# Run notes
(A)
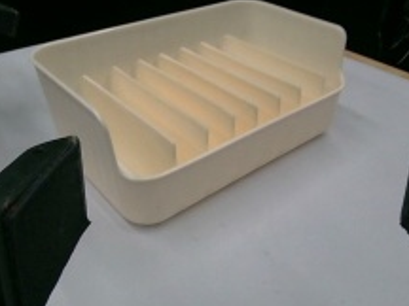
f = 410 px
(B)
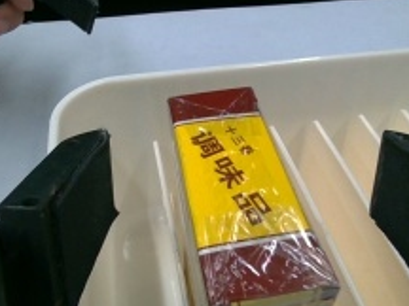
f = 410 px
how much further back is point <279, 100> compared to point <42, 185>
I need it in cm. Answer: 11.9 centimetres
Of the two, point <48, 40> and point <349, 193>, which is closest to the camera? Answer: Point <349, 193>
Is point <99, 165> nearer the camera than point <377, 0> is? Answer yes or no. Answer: Yes
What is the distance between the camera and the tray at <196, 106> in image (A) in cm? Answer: 31.2 centimetres
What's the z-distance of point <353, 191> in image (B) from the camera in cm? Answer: 17.1 centimetres
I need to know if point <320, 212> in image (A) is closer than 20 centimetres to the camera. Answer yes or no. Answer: No
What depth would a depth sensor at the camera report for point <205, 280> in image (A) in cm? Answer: 25.1 centimetres
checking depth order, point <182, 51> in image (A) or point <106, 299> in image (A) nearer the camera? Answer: Point <106, 299> in image (A)
